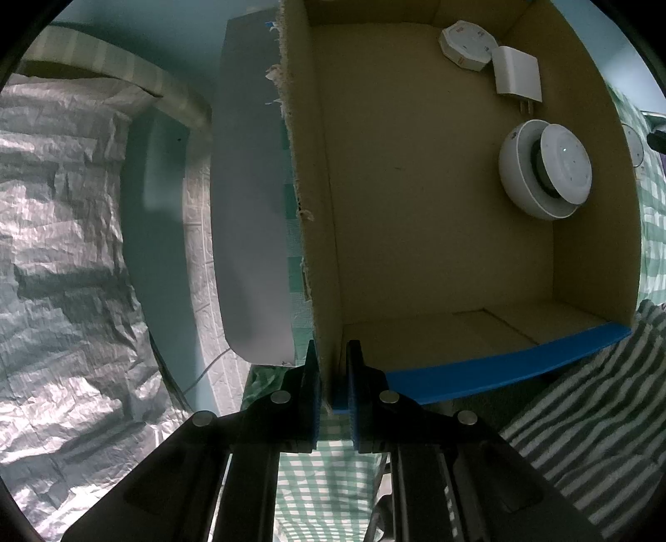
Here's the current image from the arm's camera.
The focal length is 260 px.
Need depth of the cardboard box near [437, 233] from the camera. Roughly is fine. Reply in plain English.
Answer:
The cardboard box near [437, 233] has a depth from the camera of 18 cm.
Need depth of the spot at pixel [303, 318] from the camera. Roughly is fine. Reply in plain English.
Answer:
The spot at pixel [303, 318] has a depth from the camera of 21 cm.
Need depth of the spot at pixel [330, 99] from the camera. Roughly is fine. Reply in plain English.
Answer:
The spot at pixel [330, 99] has a depth from the camera of 17 cm.
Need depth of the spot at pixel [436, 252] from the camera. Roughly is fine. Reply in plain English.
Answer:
The spot at pixel [436, 252] has a depth from the camera of 18 cm.
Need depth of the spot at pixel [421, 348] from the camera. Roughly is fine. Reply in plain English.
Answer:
The spot at pixel [421, 348] has a depth from the camera of 14 cm.
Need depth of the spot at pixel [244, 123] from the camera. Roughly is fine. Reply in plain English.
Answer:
The spot at pixel [244, 123] has a depth from the camera of 19 cm.
